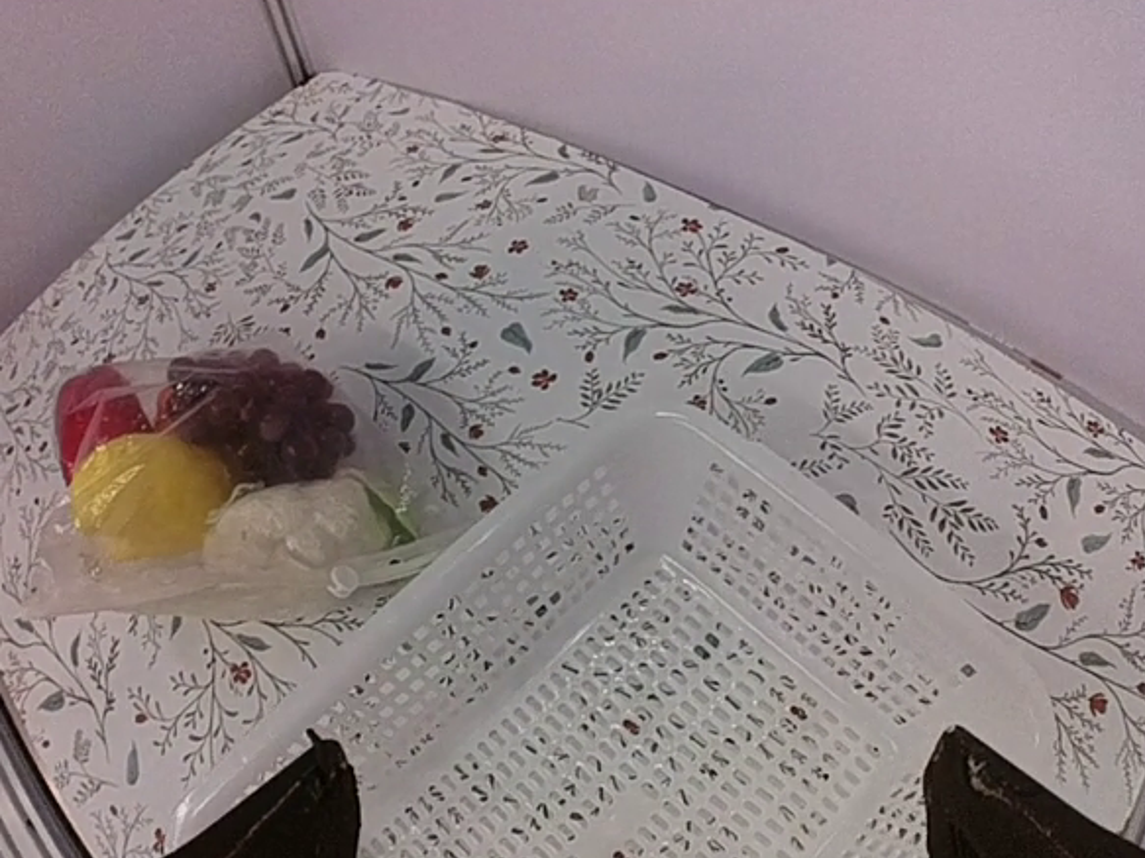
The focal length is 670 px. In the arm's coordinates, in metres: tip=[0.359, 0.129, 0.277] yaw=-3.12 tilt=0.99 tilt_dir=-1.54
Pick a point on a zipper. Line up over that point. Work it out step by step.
Zipper: at (374, 566)
Spot straight below the gripper: (648, 799)
Offset right in the image ≈ -0.146 m
Offset up in the image ≈ 0.116 m
Image right, in the arm's axes = (cos(yaw), sin(yaw)) = (cos(-3.12), sin(-3.12)) = (-1.000, -0.022)
Image up, in the arm's axes = (-sin(yaw), cos(yaw)) = (0.022, -1.000)
Move = offset right * image right + offset up * image up = -0.146 * (-1.000, -0.022) + 0.116 * (0.022, -1.000) = (0.149, -0.113) m
Target = tip + move = (0.359, 0.129) + (0.149, -0.113) = (0.508, 0.016) m
Length of the move = sqrt(0.149^2 + (-0.113)^2) = 0.187 m
Lined up to begin with (within 0.02 m)? 0.187 >= 0.02, so no
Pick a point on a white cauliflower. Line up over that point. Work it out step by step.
White cauliflower: at (291, 525)
Spot straight below the gripper: (648, 799)
Offset right in the image ≈ -0.180 m
Offset up in the image ≈ 0.124 m
Image right, in the arm's axes = (cos(yaw), sin(yaw)) = (cos(-3.12), sin(-3.12)) = (-1.000, -0.022)
Image up, in the arm's axes = (-sin(yaw), cos(yaw)) = (0.022, -1.000)
Move = offset right * image right + offset up * image up = -0.180 * (-1.000, -0.022) + 0.124 * (0.022, -1.000) = (0.183, -0.120) m
Target = tip + move = (0.359, 0.129) + (0.183, -0.120) = (0.542, 0.009) m
Length of the move = sqrt(0.183^2 + (-0.120)^2) = 0.219 m
Lined up to begin with (within 0.02 m)? 0.219 >= 0.02, so no
